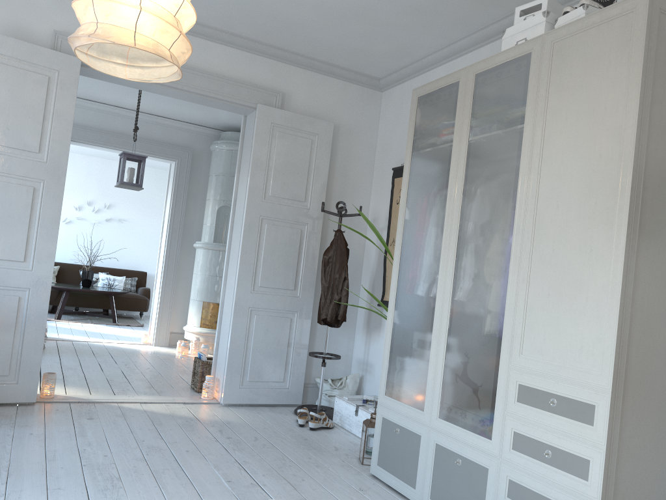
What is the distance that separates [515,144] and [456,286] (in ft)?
4.33

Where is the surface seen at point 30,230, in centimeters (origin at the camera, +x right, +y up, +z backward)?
(-198, 20, -378)

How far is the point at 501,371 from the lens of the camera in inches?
95.1

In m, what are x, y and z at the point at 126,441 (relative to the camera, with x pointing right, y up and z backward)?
(-1.18, -1.03, -3.30)

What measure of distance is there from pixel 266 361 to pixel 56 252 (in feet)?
23.8

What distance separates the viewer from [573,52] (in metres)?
2.28

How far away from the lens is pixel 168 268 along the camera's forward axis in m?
7.19

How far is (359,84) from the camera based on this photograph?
497cm

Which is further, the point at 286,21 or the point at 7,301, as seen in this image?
the point at 286,21

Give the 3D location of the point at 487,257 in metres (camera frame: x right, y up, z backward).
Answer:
(1.28, 0.03, -4.78)

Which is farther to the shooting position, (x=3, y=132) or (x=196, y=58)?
(x=196, y=58)

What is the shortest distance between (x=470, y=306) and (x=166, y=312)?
401cm

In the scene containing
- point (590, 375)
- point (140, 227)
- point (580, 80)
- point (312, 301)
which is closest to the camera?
point (590, 375)

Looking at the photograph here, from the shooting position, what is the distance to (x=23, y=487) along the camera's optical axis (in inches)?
98.3

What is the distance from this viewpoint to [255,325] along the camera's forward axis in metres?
4.50

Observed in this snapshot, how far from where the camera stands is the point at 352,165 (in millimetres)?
4962

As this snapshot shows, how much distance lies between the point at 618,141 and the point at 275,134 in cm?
296

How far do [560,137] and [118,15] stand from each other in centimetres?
166

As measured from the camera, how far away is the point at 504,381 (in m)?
2.39

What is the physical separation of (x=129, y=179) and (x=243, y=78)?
166cm

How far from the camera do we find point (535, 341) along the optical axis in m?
2.28

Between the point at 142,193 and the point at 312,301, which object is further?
the point at 142,193

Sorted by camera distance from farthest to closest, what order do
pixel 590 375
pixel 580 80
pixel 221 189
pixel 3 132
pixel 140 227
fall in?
pixel 140 227 > pixel 221 189 > pixel 3 132 > pixel 580 80 > pixel 590 375
